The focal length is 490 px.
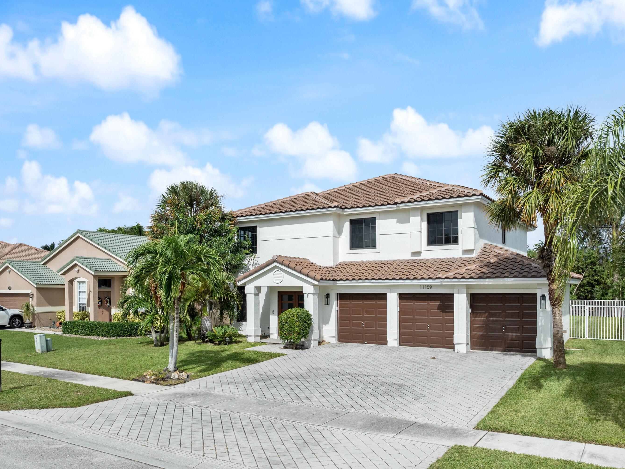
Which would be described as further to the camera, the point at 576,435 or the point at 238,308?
the point at 238,308

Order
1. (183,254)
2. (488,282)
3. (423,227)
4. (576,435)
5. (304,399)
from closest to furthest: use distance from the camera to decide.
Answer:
(576,435)
(304,399)
(183,254)
(488,282)
(423,227)

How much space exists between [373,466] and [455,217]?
15.0 metres

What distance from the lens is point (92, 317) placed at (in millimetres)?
28313

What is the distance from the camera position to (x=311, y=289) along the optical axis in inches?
840

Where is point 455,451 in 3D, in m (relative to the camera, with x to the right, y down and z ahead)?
(2.47, 3.75, 8.45)

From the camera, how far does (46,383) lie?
47.1ft

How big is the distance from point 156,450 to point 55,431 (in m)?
2.76

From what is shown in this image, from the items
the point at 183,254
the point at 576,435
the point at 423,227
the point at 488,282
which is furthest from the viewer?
the point at 423,227

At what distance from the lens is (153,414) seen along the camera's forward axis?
11.2 metres

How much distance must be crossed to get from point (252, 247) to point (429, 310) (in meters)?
10.2

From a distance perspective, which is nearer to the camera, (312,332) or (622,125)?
(622,125)

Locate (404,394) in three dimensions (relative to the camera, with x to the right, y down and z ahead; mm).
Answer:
(2387, 4153, 12717)

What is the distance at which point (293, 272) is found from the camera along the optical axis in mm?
21542

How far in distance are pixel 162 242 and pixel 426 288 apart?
10834mm

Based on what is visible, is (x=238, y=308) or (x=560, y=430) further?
(x=238, y=308)

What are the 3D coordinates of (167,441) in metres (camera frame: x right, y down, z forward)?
(-2.76, 3.94, 9.29)

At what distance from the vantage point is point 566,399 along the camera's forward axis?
11.7 meters

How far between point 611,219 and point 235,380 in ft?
35.5

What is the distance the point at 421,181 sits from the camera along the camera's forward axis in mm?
24659

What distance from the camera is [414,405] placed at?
11608 millimetres

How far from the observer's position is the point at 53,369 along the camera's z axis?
16867 millimetres

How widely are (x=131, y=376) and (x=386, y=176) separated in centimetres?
1679
